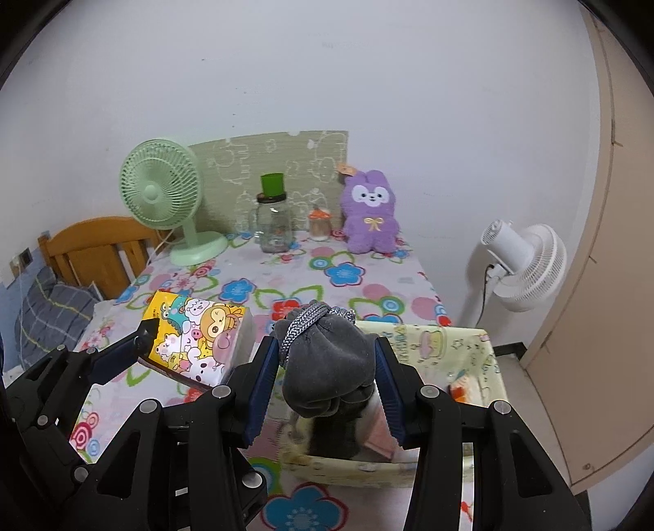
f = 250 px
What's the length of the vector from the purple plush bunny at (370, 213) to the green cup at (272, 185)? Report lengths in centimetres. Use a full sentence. The Euclidean distance from the purple plush bunny to the green cup measures 23.2 centimeters.
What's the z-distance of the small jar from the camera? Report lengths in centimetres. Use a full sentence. The camera sees the small jar at a depth of 62.8 centimeters.
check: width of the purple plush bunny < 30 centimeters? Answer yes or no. yes
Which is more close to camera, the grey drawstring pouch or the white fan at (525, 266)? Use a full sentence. Out of the grey drawstring pouch and the white fan at (525, 266), closest to the camera is the grey drawstring pouch.
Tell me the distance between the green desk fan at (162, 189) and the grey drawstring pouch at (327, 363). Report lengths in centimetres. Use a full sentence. The actual distance between the green desk fan at (162, 189) and the grey drawstring pouch is close to 51.3 centimeters.
